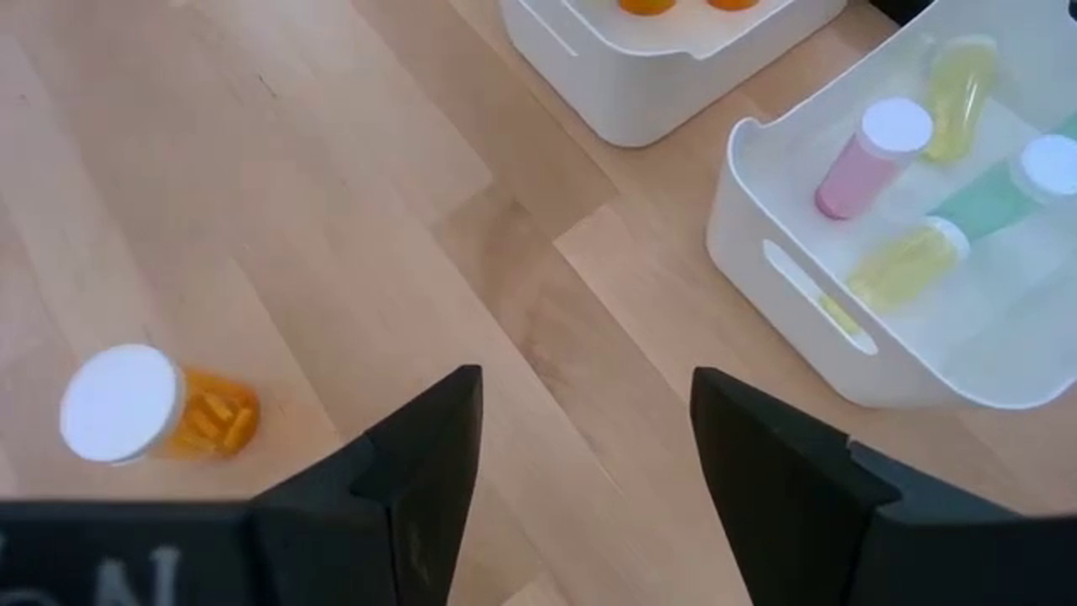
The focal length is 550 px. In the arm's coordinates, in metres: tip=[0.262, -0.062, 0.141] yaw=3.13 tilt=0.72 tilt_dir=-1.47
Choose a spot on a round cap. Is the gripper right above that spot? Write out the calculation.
Round cap: pixel (1045, 175)
Where the gripper would land: (594, 458)
Gap right in the picture ≈ 0.182 m
Gap up in the picture ≈ 0.101 m
Picture right, in the arm's axes = (cos(yaw), sin(yaw)) = (cos(3.13), sin(3.13)) = (-1.000, 0.012)
Picture up, in the arm's axes = (-sin(yaw), cos(yaw)) = (-0.012, -1.000)
Move = gap right * picture right + gap up * picture up = 0.182 * (-1.000, 0.012) + 0.101 * (-0.012, -1.000) = (-0.183, -0.099) m
New position = tip + move = (0.262, -0.062) + (-0.183, -0.099) = (0.079, -0.161) m
Length of the move = sqrt((-0.183)^2 + (-0.099)^2) = 0.208 m
Lined up (within 0.02 m)? 0.208 >= 0.02, so no
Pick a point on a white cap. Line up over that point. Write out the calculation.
White cap: pixel (122, 409)
Where the gripper would land: (594, 458)
Gap right in the picture ≈ -0.179 m
Gap up in the picture ≈ 0.013 m
Picture right, in the arm's axes = (cos(yaw), sin(yaw)) = (cos(3.13), sin(3.13)) = (-1.000, 0.012)
Picture up, in the arm's axes = (-sin(yaw), cos(yaw)) = (-0.012, -1.000)
Move = gap right * picture right + gap up * picture up = -0.179 * (-1.000, 0.012) + 0.013 * (-0.012, -1.000) = (0.179, -0.015) m
New position = tip + move = (0.262, -0.062) + (0.179, -0.015) = (0.441, -0.077) m
Length of the move = sqrt(0.179^2 + (-0.015)^2) = 0.180 m
Lined up before the move (within 0.02 m)? 0.180 >= 0.02, so no
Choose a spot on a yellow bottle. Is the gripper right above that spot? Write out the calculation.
Yellow bottle: pixel (966, 61)
Where the gripper would land: (594, 458)
Gap right in the picture ≈ 0.198 m
Gap up in the picture ≈ 0.193 m
Picture right, in the arm's axes = (cos(yaw), sin(yaw)) = (cos(3.13), sin(3.13)) = (-1.000, 0.012)
Picture up, in the arm's axes = (-sin(yaw), cos(yaw)) = (-0.012, -1.000)
Move = gap right * picture right + gap up * picture up = 0.198 * (-1.000, 0.012) + 0.193 * (-0.012, -1.000) = (-0.200, -0.191) m
New position = tip + move = (0.262, -0.062) + (-0.200, -0.191) = (0.062, -0.253) m
Length of the move = sqrt((-0.200)^2 + (-0.191)^2) = 0.277 m
Lined up (within 0.02 m)? 0.277 >= 0.02, so no
